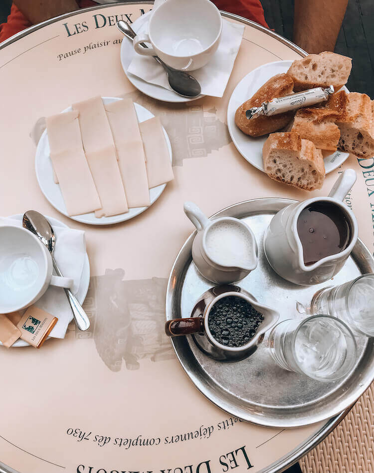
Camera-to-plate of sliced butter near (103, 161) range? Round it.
23 in
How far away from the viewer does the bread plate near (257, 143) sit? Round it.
23 in
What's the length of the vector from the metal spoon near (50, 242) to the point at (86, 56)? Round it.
10 in
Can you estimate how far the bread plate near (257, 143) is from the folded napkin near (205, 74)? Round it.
4 in
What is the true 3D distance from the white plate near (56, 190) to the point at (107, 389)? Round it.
9 in
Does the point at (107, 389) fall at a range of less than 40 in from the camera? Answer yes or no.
Yes
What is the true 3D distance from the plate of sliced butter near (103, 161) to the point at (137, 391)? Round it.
10 in
